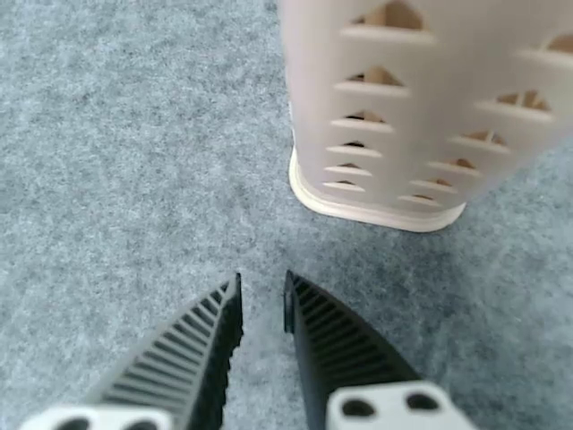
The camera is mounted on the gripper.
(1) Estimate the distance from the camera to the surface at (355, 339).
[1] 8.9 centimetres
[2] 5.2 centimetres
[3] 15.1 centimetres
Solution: 1
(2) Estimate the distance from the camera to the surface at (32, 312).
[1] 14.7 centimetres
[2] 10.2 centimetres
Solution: 1
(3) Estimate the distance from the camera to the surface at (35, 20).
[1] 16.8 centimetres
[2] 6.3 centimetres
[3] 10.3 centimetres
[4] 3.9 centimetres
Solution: 1
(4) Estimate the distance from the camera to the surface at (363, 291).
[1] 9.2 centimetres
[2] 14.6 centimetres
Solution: 2
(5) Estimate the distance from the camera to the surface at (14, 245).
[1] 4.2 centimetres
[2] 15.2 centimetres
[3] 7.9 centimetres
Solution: 2
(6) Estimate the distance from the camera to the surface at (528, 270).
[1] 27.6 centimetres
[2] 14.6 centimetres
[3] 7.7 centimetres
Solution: 2
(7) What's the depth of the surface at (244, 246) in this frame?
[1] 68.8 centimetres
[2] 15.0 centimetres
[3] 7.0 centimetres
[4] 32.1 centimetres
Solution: 2
